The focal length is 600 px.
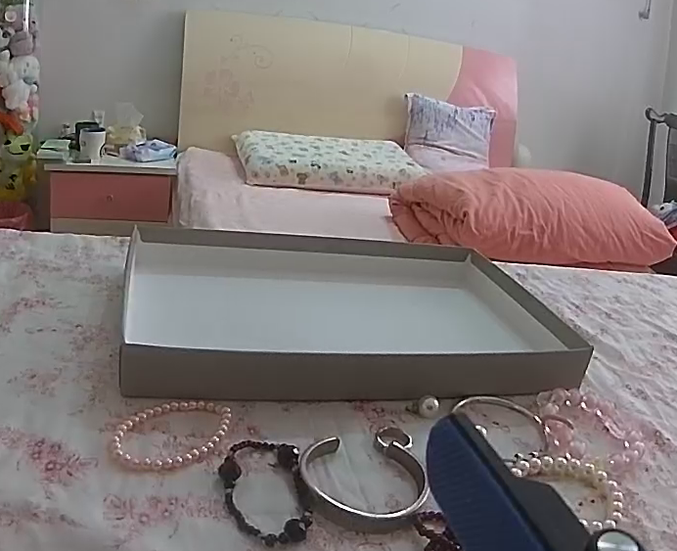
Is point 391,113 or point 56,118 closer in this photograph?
point 56,118

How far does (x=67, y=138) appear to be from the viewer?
208.0cm

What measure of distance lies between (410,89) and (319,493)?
2.35 meters

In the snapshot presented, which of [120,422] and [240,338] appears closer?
[120,422]

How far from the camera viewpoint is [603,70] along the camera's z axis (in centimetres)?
277.7

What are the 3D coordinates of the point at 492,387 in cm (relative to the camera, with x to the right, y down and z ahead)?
(10.5, 7.3, 38.9)

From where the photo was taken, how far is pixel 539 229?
1.40m

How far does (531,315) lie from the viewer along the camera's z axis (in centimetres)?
48.6

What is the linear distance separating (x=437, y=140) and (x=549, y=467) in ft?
7.17

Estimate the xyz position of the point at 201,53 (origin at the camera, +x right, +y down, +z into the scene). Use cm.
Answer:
(-49.7, -85.0, 214.4)

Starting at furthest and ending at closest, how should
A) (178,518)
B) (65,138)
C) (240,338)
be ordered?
(65,138)
(240,338)
(178,518)

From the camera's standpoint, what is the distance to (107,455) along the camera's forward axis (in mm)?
273

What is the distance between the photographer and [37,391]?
304 mm

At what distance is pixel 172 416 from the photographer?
1.033ft

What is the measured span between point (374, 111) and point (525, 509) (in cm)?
243.3

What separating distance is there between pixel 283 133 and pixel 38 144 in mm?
951

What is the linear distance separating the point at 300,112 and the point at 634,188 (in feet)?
6.59

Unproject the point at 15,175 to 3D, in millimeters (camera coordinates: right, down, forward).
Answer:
(-1162, -368, 1939)

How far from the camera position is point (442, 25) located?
2.45 m

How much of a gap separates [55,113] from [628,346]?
2216mm

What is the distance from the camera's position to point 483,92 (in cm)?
252.7

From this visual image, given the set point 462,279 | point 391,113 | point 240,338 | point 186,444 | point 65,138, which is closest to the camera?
point 186,444

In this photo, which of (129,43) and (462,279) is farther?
(129,43)
